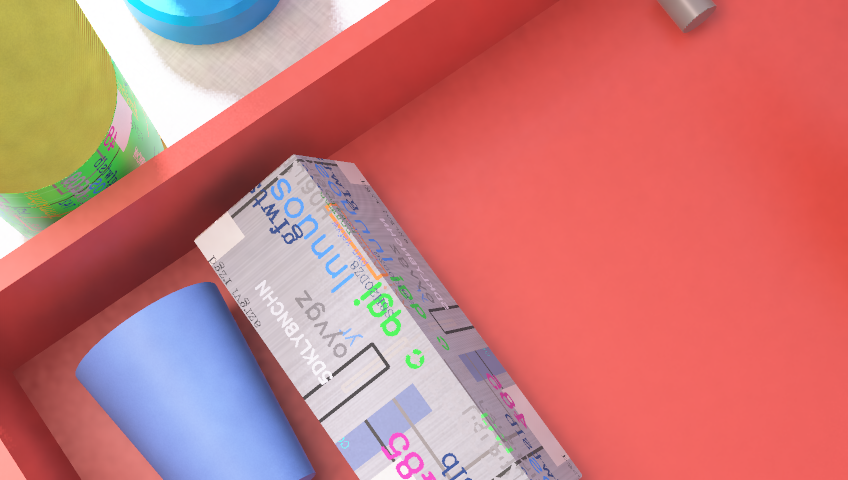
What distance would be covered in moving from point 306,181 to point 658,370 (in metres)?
0.216

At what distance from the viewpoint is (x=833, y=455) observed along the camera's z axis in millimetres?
714

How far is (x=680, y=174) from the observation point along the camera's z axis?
750 millimetres

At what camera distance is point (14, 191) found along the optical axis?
587 millimetres

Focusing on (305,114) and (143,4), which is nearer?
(305,114)

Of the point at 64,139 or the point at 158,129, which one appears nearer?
the point at 64,139

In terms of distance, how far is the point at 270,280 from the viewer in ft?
2.151

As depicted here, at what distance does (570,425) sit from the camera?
0.718 meters

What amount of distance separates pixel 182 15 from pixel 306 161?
13.5 cm

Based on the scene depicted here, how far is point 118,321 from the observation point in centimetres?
73.2

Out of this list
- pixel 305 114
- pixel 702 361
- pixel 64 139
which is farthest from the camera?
pixel 702 361

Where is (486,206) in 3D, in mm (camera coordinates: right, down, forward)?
(34, -18, 746)

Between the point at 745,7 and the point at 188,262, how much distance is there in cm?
33.8

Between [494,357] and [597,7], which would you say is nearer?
[494,357]

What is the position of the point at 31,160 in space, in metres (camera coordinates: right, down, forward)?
(-0.158, -0.032, 0.558)

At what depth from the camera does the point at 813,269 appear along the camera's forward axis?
2.419 feet

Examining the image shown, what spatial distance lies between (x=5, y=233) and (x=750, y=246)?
0.401 metres

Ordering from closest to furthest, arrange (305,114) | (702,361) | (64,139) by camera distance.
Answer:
1. (64,139)
2. (305,114)
3. (702,361)

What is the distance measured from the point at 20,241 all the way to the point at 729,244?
38.1cm

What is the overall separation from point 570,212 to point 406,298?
139 millimetres

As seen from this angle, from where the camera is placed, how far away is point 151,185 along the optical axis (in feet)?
2.059

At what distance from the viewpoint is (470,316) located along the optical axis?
73.2 cm

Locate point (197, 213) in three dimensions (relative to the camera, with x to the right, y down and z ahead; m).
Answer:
(-0.114, -0.013, 0.695)
